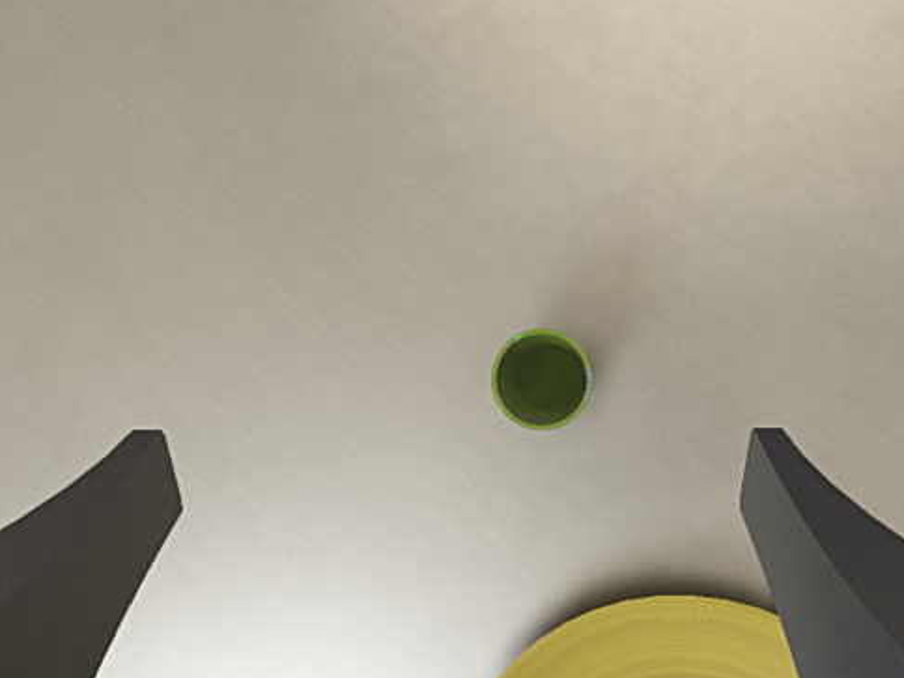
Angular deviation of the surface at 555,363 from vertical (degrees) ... 90°
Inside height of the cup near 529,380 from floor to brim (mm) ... 42mm
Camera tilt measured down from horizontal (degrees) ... 76°
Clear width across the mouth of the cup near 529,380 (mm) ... 46mm
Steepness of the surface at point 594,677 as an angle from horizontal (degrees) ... 19°
